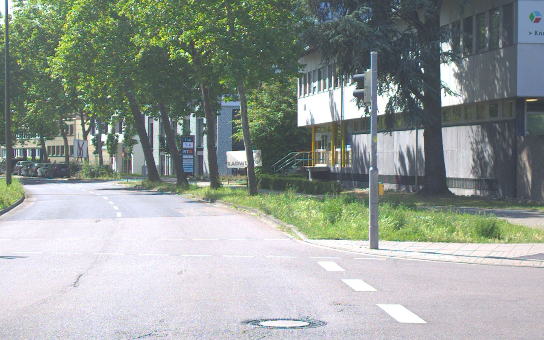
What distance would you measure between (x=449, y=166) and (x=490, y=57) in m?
4.93

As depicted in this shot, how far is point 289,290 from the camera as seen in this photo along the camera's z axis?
14448 mm

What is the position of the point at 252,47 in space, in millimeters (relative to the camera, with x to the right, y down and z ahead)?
(-637, -3998, 41185)

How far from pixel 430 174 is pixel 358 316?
47.5m

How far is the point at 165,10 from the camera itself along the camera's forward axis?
42927 millimetres

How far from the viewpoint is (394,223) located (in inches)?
965

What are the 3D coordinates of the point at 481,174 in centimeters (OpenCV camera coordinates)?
(860, 19, 5165)

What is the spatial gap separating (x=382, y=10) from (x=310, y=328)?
41620mm

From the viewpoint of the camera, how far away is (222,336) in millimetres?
10616

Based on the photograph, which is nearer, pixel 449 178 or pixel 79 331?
pixel 79 331

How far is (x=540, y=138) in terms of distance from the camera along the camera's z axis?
45462 millimetres

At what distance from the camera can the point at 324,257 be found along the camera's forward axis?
63.7ft

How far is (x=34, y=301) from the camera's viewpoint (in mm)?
12732

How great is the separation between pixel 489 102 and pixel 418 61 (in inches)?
337

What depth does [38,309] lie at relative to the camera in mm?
12113

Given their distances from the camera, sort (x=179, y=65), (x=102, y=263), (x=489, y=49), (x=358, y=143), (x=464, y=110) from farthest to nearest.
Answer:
1. (x=358, y=143)
2. (x=179, y=65)
3. (x=464, y=110)
4. (x=489, y=49)
5. (x=102, y=263)

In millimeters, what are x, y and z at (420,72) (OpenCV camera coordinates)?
(5128, -3337, 43494)

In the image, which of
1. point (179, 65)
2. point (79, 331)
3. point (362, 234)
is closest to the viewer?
point (79, 331)

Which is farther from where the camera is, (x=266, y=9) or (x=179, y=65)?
(x=179, y=65)

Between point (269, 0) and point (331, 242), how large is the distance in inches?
860

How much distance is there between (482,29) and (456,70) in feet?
10.9

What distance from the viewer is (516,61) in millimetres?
46344
